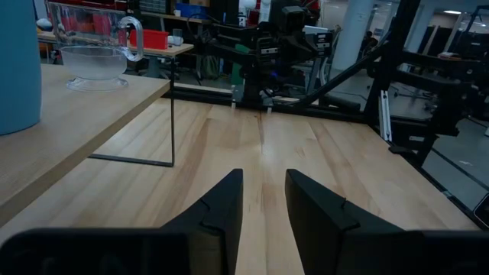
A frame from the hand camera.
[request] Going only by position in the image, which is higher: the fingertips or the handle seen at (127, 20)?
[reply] The handle seen at (127, 20).
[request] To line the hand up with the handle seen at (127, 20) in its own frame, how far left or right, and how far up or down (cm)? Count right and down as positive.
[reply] [-14.0, -8.7]
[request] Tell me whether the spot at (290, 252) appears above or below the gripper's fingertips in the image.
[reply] Below.
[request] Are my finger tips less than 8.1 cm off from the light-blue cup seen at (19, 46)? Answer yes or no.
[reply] No.
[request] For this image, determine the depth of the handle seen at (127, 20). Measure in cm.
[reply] 26.8
